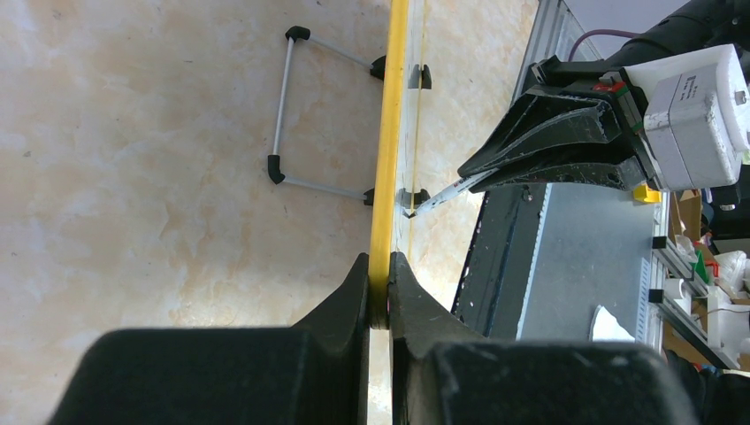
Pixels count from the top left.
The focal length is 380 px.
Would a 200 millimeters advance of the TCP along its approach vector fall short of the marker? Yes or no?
No.
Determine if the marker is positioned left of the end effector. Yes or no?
No.
